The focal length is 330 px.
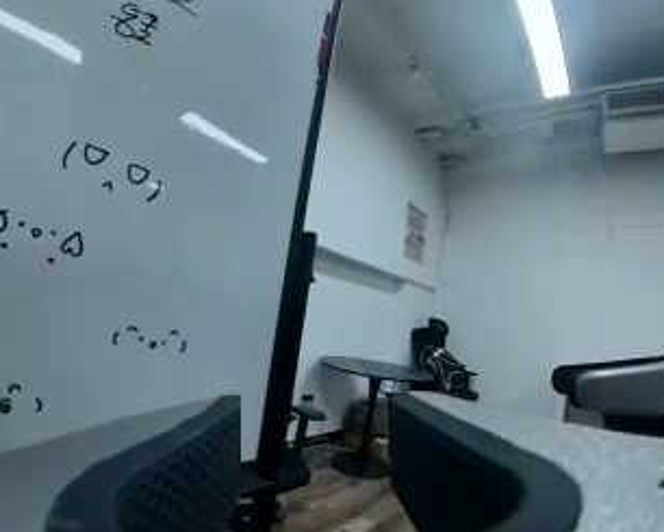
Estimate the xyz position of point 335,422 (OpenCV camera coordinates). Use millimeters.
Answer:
(34, 1292, 2596)

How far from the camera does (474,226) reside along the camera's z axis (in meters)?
3.68

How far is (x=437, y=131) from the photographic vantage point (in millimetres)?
3310

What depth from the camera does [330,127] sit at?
2.31 m

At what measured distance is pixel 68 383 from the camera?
0.24 meters

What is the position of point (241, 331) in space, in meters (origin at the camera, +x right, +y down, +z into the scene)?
(-0.109, 0.081, 0.390)

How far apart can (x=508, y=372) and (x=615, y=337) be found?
1082 mm

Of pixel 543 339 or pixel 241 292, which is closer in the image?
pixel 241 292

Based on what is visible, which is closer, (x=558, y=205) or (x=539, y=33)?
(x=539, y=33)

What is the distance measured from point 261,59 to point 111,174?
0.866 feet

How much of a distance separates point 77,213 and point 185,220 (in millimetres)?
110

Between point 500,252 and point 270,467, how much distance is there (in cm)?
360.5

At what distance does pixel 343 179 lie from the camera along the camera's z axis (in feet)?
8.01

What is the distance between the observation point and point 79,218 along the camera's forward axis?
0.24 m

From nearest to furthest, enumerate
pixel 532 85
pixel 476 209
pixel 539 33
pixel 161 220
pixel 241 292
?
pixel 161 220 → pixel 241 292 → pixel 539 33 → pixel 532 85 → pixel 476 209

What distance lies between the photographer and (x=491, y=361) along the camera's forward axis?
323.3 cm

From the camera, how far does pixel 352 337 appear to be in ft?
8.82

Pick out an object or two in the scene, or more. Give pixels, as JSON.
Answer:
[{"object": "whiteboard", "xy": [7, 120]}]
